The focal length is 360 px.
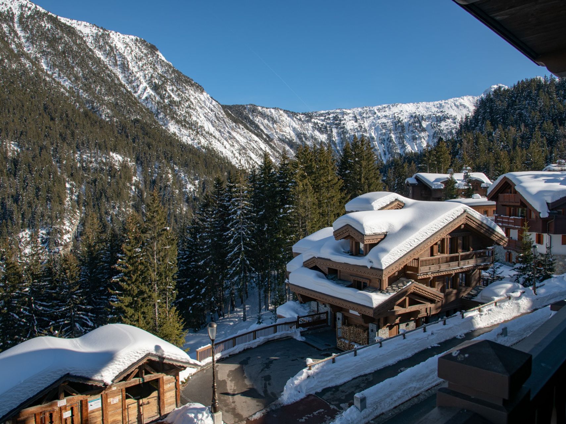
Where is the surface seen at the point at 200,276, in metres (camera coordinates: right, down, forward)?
(-9.46, 7.37, 41.28)

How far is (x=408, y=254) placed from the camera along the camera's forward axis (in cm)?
2083

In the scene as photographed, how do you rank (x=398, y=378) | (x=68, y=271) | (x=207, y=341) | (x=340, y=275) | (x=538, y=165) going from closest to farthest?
(x=398, y=378) → (x=340, y=275) → (x=207, y=341) → (x=68, y=271) → (x=538, y=165)

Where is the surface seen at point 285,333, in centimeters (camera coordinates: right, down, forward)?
(14, 791, 2368)

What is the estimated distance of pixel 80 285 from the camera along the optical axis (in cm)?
4068

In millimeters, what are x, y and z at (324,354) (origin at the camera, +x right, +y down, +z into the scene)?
(2378, 8251, 20976)

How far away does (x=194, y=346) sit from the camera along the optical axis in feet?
101

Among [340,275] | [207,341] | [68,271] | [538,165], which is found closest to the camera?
[340,275]

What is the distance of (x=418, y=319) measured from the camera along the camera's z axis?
23.3m

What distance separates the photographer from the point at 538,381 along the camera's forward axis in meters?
1.68

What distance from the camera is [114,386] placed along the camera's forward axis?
1353 cm

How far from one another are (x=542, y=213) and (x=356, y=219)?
71.9 ft

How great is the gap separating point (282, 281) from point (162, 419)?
23.2m

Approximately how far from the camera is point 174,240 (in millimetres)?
38264

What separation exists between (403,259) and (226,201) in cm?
2343

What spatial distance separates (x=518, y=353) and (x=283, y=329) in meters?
23.5

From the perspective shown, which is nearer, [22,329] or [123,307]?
[123,307]

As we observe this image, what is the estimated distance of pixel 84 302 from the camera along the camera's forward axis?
40.3m

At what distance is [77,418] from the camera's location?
1263 cm

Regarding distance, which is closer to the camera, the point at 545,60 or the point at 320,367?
the point at 545,60

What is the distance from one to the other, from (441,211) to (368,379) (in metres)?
11.3

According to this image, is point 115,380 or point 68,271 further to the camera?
point 68,271

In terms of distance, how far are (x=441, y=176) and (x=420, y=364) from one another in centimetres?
4816
